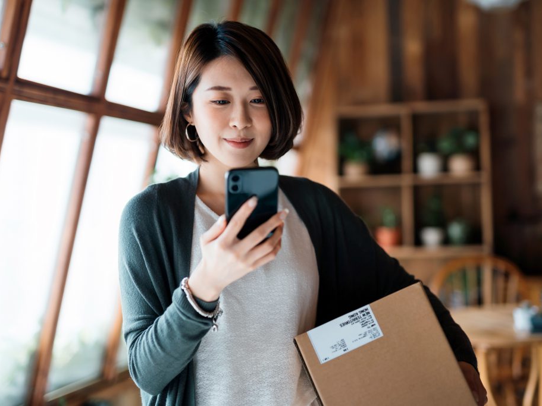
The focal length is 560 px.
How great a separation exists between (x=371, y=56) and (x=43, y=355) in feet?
11.7

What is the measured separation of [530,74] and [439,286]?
6.49 ft

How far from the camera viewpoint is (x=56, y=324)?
256 centimetres

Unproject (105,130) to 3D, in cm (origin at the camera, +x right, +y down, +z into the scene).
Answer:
(-78, -34, 261)

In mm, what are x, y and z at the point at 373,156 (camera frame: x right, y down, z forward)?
(854, -387, 4635)

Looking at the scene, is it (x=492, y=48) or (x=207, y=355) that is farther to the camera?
(x=492, y=48)

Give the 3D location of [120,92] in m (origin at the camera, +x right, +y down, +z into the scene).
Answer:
(-0.71, -0.52, 2.62)

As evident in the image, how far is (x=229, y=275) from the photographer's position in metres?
0.83

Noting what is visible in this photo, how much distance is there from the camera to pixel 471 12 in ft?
15.0

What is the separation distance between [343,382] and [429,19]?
14.2ft

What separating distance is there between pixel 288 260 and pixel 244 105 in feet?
0.97

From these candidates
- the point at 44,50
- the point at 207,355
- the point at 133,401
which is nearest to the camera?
the point at 207,355

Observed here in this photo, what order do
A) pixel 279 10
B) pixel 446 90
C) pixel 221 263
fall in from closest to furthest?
pixel 221 263
pixel 279 10
pixel 446 90

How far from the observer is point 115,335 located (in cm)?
308

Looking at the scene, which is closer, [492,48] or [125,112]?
[125,112]

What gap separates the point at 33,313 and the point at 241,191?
1950 mm

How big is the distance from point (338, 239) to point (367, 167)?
354 cm

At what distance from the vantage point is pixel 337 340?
98 centimetres

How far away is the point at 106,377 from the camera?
10.2 feet

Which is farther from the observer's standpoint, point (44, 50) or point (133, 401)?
point (133, 401)

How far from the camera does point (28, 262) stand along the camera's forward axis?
7.78 ft

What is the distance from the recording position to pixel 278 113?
1015 mm

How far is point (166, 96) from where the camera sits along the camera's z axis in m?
2.83
